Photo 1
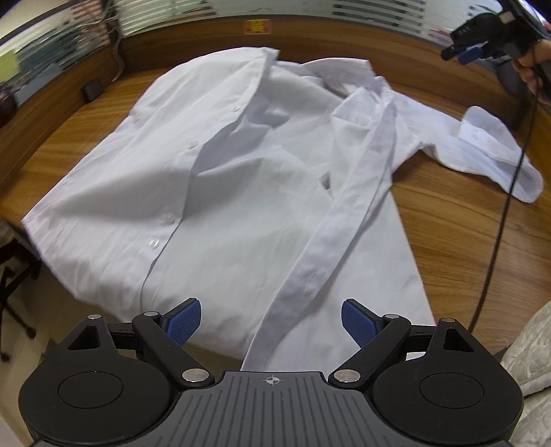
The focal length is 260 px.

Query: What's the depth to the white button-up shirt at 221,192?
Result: Roughly 10.0 inches.
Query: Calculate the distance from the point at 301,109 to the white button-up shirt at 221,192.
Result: Roughly 7.7 inches.
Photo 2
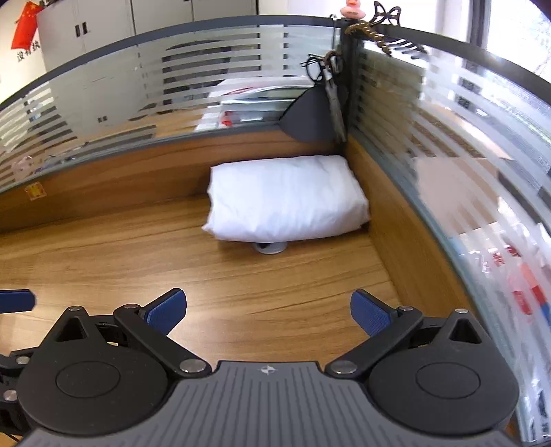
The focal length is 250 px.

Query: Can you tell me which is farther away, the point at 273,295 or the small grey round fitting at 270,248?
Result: The small grey round fitting at 270,248.
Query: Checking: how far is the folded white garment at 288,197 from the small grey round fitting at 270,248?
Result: Roughly 3.5 inches.
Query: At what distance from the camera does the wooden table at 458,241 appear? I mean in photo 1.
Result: Roughly 9.4 inches.
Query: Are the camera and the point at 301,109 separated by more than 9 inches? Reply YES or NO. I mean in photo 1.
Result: YES.
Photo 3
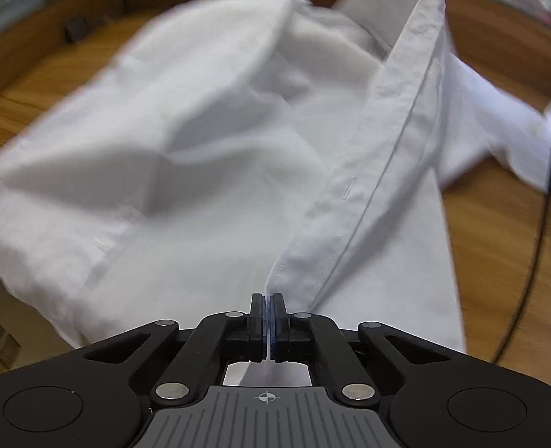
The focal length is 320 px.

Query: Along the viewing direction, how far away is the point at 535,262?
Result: Roughly 8.0 inches.
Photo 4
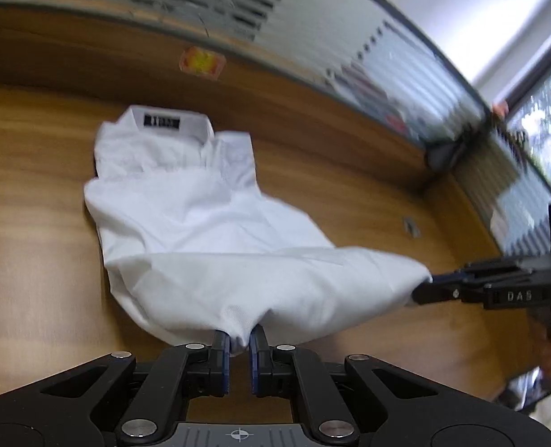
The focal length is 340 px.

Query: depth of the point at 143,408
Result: Roughly 2.4 inches.
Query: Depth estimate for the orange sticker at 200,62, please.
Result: Roughly 16.9 inches.
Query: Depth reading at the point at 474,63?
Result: Roughly 53.5 inches.
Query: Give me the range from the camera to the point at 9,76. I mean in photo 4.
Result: Roughly 12.6 inches.
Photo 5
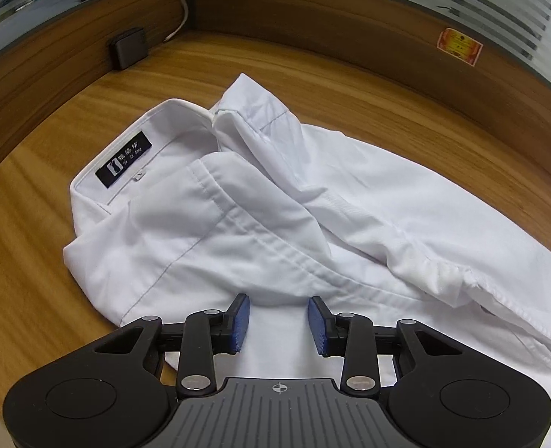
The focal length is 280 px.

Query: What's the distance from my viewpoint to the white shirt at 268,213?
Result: Roughly 6.0 inches.
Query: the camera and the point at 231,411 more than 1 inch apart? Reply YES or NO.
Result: YES.
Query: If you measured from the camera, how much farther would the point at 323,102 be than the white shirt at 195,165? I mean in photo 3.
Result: Roughly 3.1 inches.
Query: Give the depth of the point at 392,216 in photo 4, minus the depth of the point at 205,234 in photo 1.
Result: 15.5 inches.
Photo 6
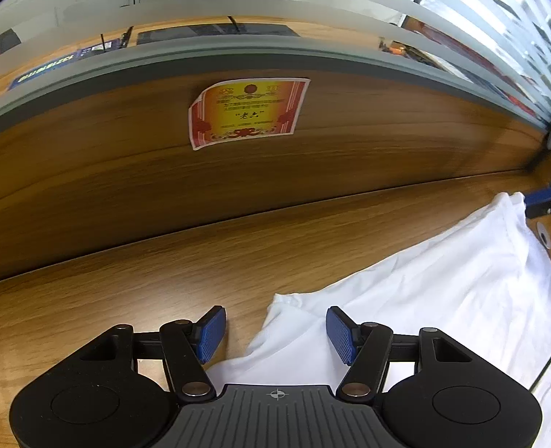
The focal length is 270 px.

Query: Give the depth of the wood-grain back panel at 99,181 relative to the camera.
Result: Roughly 4.9 inches.
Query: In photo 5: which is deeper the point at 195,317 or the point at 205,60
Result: The point at 205,60.
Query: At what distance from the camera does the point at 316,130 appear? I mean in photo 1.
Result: Roughly 12.9 inches.
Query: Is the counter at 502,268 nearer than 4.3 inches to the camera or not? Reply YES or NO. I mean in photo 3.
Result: NO.
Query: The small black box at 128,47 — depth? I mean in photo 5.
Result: Roughly 12.8 inches.
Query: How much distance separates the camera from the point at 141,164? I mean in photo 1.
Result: Roughly 10.4 inches.
